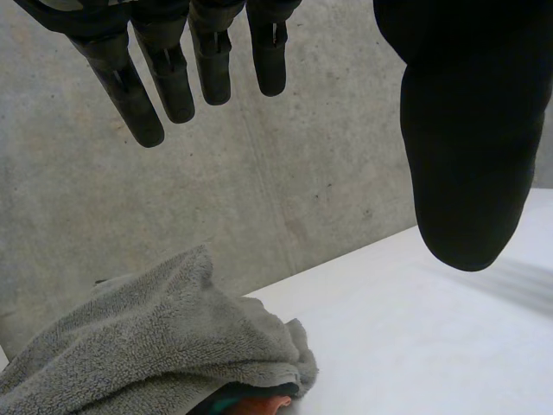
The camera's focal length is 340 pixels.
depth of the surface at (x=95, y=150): 629 millimeters
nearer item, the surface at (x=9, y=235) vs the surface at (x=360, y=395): the surface at (x=360, y=395)
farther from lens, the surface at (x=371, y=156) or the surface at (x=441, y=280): the surface at (x=371, y=156)
